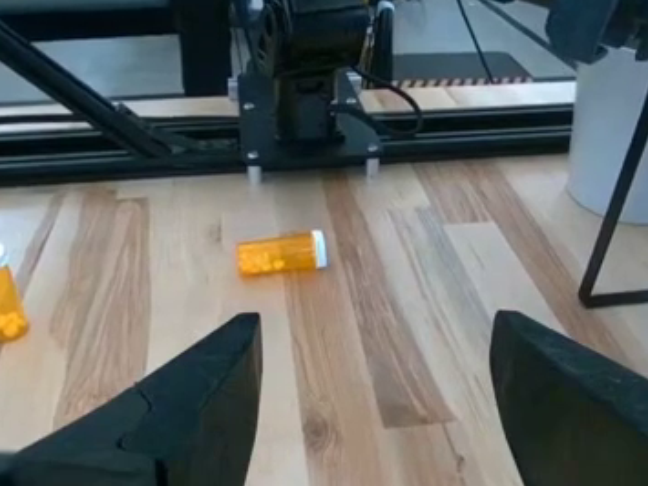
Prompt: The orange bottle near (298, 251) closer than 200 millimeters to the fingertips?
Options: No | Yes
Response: No

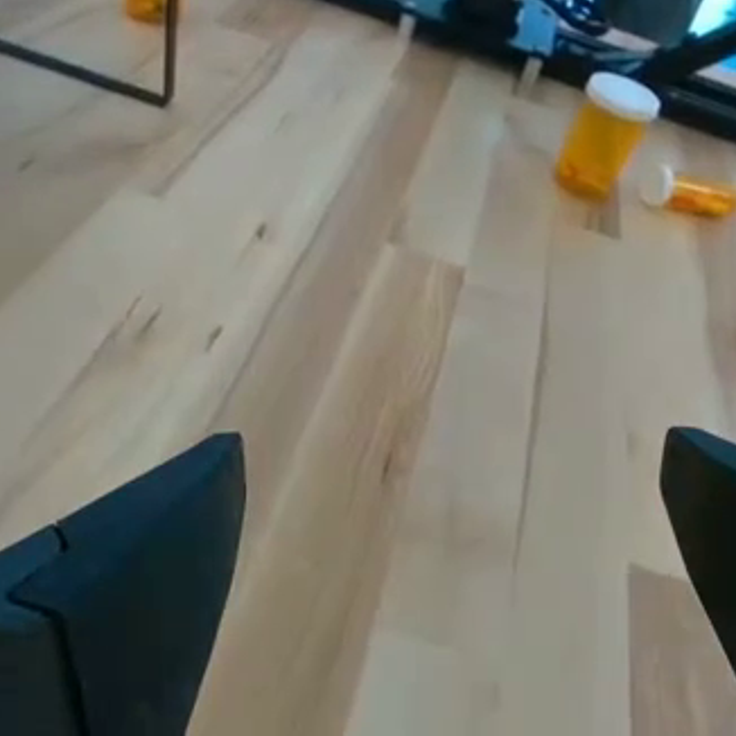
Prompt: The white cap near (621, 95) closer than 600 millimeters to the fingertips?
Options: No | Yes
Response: Yes

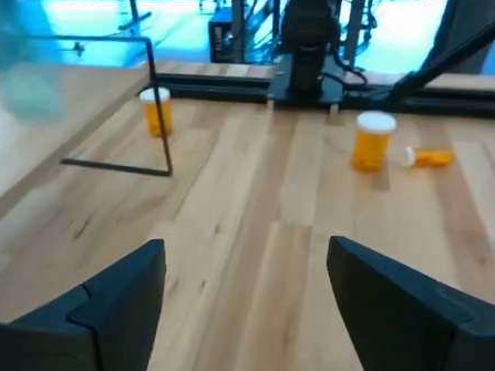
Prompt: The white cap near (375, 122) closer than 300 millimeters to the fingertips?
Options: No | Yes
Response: No

